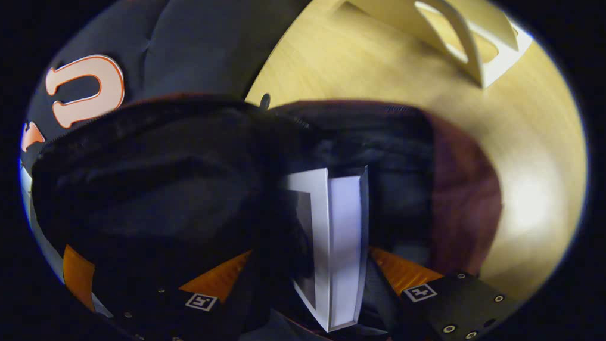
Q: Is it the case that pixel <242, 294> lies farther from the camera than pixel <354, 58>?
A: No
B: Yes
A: A
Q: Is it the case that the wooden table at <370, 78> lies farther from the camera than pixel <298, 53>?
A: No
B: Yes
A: A
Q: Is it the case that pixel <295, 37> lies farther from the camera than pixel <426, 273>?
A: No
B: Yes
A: B
